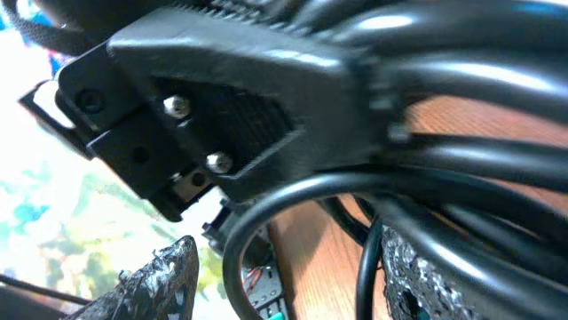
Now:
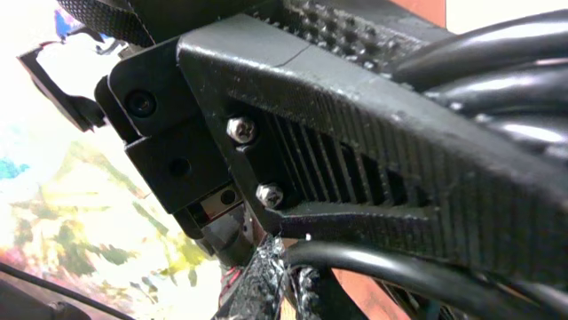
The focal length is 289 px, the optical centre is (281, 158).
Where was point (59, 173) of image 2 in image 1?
[77, 209]
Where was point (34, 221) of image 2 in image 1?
[62, 259]
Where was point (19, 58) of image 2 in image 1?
[20, 101]
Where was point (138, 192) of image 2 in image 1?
[155, 214]
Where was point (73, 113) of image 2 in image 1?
[75, 142]
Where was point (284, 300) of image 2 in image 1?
moved
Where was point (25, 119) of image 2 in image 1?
[37, 162]
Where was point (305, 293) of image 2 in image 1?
moved
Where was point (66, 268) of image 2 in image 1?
hidden
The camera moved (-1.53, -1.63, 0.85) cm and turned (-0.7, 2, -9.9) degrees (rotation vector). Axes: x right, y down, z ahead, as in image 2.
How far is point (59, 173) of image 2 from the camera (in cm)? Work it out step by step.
Same point in image 1: (77, 209)
Lens distortion: small
Corrected for the turn = (77, 209) rotated by (0.7, -2, 9.9) degrees = (56, 169)
Parallax in y = 169 - 173 = -4 px, too small to triangulate
Depth by eye ~ 106.2 cm
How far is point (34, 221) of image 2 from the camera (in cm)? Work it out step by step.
Same point in image 1: (62, 259)
Lens distortion: small
Corrected for the turn = (62, 259) rotated by (0.7, -2, 9.9) degrees = (32, 217)
Parallax in y = 217 - 221 = -4 px, too small to triangulate
Depth by eye ~ 115.3 cm
